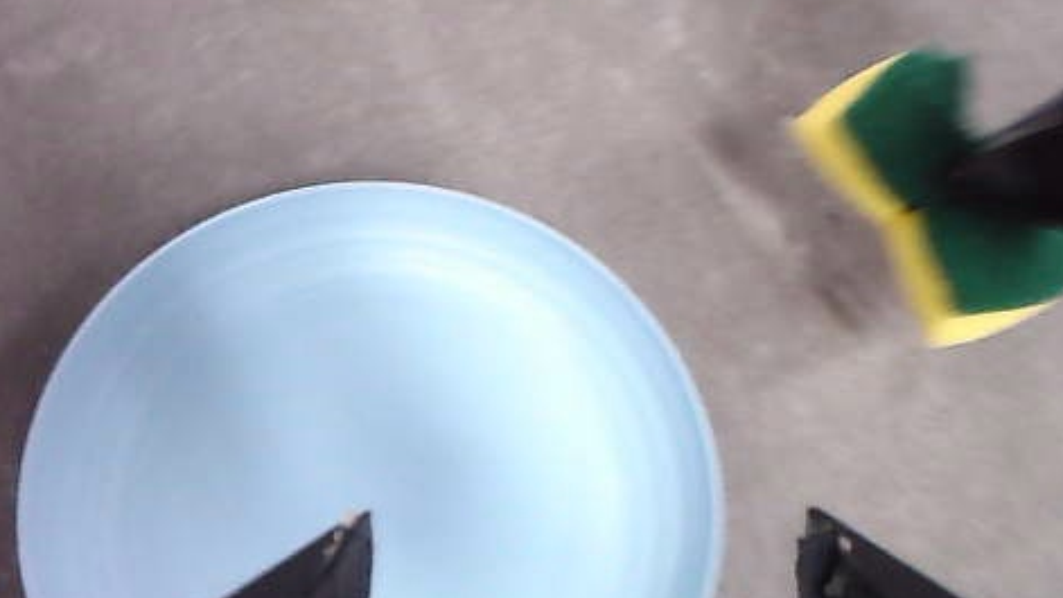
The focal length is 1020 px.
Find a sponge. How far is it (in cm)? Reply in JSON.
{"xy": [978, 271], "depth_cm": 34.1}
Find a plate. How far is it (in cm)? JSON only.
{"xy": [400, 350], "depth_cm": 34.0}
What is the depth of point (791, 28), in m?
0.464
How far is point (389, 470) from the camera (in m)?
0.324
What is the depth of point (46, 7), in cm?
36.0
